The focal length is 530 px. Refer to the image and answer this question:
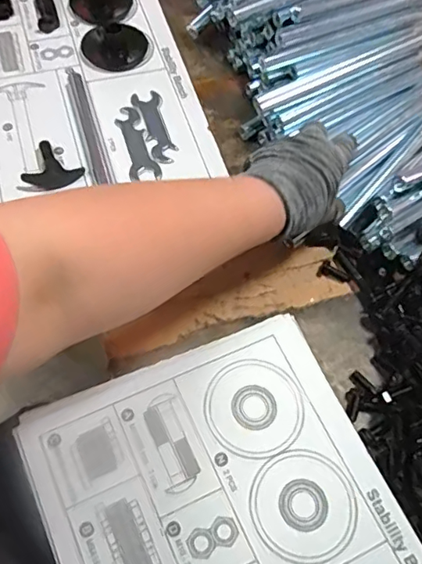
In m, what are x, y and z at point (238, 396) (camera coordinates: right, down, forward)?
(0.020, 0.086, 0.399)

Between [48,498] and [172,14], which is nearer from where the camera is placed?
[48,498]

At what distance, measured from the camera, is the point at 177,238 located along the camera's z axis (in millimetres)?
321

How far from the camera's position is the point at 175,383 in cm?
39.9

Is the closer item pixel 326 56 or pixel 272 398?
pixel 272 398

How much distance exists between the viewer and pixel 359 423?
0.412m

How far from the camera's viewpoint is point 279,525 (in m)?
0.364

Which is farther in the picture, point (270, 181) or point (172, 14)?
point (172, 14)

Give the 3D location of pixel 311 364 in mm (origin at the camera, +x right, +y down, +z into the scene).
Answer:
(79, 66, 427)

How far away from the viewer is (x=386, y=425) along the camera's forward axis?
0.409 m

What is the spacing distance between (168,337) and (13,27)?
41.3cm

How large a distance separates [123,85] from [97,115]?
0.052 metres

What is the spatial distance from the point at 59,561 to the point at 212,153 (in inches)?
14.74

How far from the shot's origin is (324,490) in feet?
1.236

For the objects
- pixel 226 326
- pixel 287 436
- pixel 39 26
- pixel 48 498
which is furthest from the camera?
pixel 39 26

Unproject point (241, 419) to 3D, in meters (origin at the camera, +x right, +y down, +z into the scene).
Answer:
(0.022, 0.102, 0.392)

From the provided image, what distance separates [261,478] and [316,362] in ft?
0.343

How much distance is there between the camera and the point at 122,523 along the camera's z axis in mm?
352

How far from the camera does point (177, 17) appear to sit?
615 millimetres

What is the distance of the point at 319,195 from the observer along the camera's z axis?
0.406m

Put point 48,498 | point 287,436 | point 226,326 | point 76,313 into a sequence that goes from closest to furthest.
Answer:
point 76,313 < point 48,498 < point 287,436 < point 226,326

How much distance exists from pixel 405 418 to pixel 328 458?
0.067m

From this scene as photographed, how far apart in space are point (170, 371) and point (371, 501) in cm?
16.9
